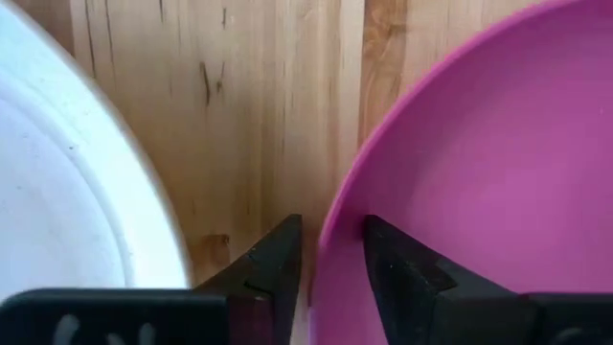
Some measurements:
- the off-white plate located at column 66, row 192 lateral side relative to the gripper: Left.
- Own-frame vertical gripper shift toward the off-white plate located at column 66, row 192: Up.
- depth of the off-white plate located at column 66, row 192: 0.095 m.
